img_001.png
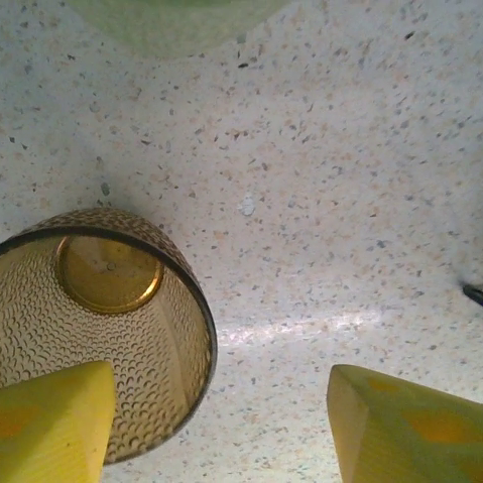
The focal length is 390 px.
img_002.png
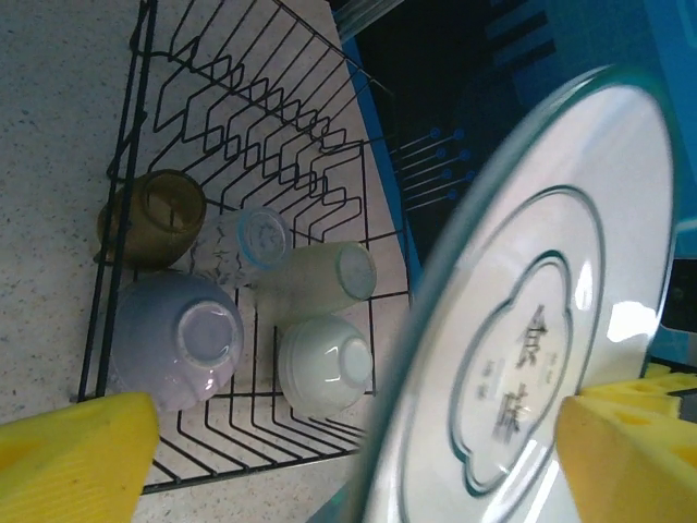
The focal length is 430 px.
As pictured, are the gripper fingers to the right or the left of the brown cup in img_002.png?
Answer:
right
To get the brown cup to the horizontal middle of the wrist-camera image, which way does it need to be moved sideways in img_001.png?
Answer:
right
